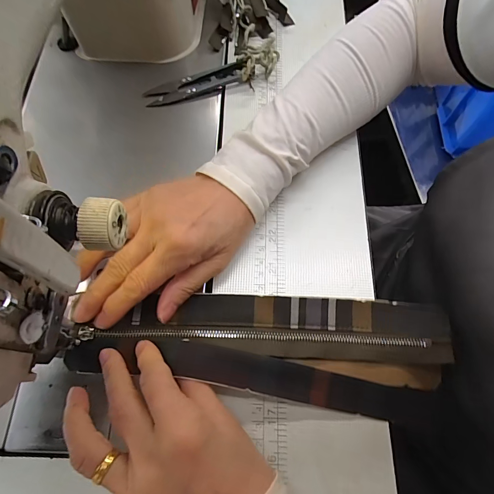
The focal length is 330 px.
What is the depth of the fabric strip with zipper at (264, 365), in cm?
22.2
